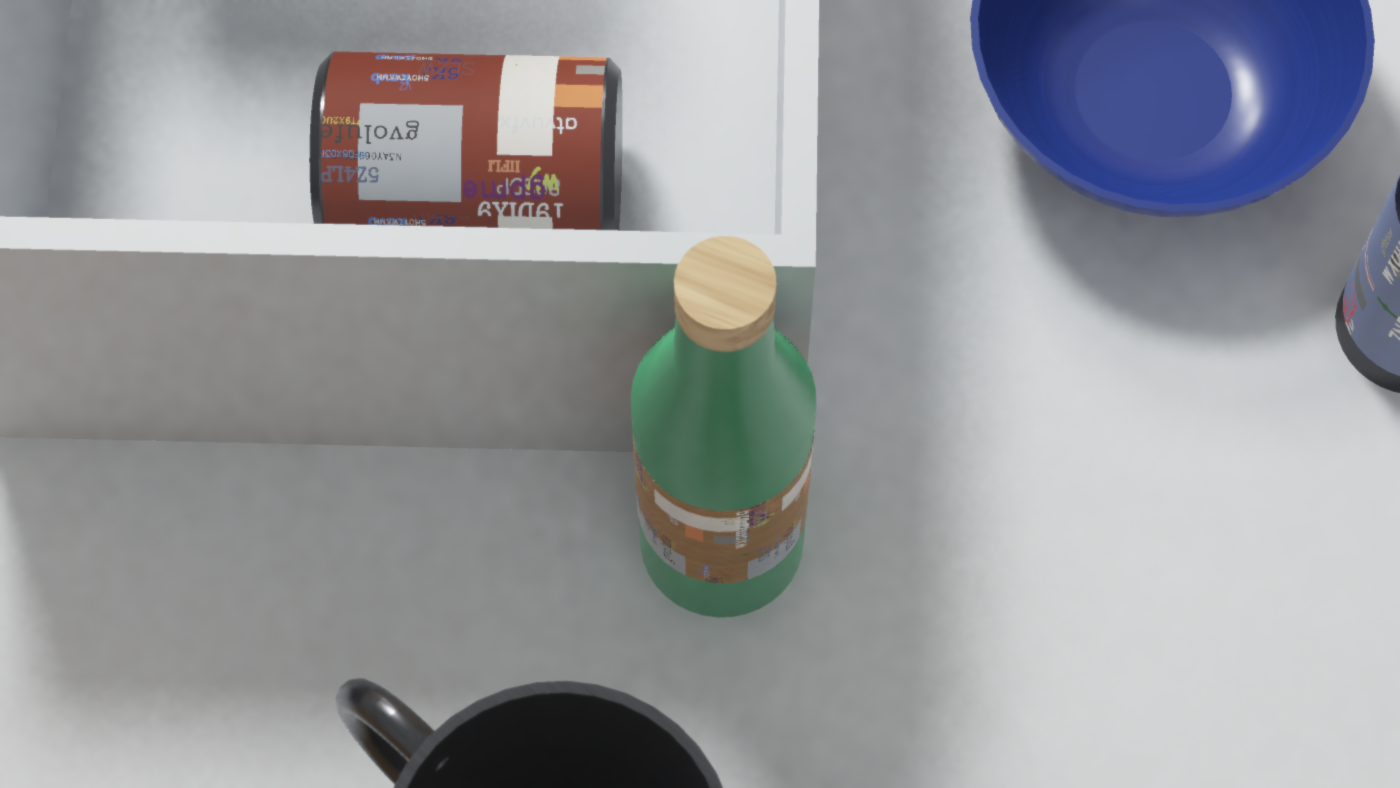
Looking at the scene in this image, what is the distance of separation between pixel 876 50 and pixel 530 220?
0.17 meters

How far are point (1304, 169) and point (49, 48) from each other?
47.4 cm

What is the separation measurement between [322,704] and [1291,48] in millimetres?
444

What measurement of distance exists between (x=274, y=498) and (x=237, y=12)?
0.667 feet

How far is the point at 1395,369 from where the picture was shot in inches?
42.67

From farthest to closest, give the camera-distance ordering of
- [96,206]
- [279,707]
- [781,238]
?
1. [96,206]
2. [279,707]
3. [781,238]

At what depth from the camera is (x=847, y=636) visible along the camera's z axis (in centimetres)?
106.6

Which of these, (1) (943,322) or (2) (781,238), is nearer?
(2) (781,238)

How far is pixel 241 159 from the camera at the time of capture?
1135mm

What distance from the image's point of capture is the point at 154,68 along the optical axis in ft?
3.77

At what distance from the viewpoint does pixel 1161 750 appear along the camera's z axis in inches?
41.34

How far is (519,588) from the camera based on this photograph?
42.26 inches

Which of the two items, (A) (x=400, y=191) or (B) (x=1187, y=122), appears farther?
(B) (x=1187, y=122)

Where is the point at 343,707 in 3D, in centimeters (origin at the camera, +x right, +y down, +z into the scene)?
(-9.1, 8.0, 75.7)

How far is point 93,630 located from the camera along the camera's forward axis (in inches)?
42.04

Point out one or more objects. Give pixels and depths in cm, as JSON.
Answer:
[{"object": "bottle", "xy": [723, 438], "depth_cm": 92.3}, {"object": "can", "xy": [466, 141], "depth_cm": 105.7}]

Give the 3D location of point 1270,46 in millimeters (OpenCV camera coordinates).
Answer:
(221, -134, 1142)

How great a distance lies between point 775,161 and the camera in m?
1.13
